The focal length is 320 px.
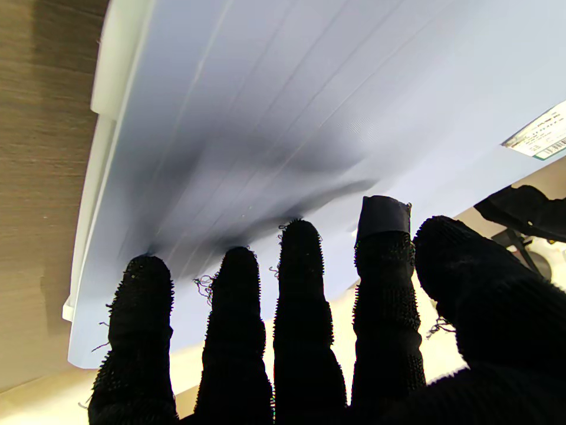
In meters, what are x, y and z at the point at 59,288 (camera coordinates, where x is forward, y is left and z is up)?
(0.177, 0.119, -0.041)

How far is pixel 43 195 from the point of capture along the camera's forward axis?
0.113 metres

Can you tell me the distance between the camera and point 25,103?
0.271ft

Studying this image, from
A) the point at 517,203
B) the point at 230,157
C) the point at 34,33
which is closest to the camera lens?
the point at 34,33

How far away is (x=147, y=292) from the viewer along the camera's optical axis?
10.8 centimetres

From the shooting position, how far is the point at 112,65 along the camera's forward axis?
0.254 ft

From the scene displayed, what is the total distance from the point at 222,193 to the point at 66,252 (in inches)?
3.57

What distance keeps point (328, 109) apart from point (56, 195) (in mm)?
97

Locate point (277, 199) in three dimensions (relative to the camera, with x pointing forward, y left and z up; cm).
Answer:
(12.4, 0.2, 0.5)

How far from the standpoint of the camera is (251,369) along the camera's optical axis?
0.107 metres

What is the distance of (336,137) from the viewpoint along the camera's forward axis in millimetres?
104

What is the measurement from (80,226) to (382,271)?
11.8 centimetres

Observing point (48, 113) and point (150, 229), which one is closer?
point (48, 113)

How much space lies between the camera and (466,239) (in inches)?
3.08

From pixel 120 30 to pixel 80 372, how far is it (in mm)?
432

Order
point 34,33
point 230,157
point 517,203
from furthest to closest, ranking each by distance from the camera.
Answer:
point 517,203
point 230,157
point 34,33

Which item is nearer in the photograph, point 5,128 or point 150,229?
point 5,128

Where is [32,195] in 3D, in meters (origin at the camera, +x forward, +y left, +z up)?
(0.111, 0.083, 0.006)

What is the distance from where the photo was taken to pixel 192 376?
42.6cm

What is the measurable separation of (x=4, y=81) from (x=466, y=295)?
4.51 inches

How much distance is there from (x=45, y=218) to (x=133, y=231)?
1.60 inches

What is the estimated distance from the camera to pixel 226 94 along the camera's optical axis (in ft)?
0.262
